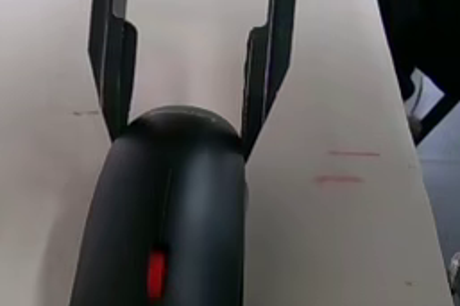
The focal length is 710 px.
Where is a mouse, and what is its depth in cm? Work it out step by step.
Location: (163, 238)
Opposite edges: (88, 218), (243, 233)
Size in pixels = √((243 - 88)² + (233 - 218)²) = 156 px
Physical size ≈ 5.6 cm
Depth = focal length · physical size / size in pixels = 710 · 5.6 / 156 = 25.5 cm
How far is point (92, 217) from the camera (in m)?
0.262
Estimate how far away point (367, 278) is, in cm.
25.4
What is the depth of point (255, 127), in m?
0.279
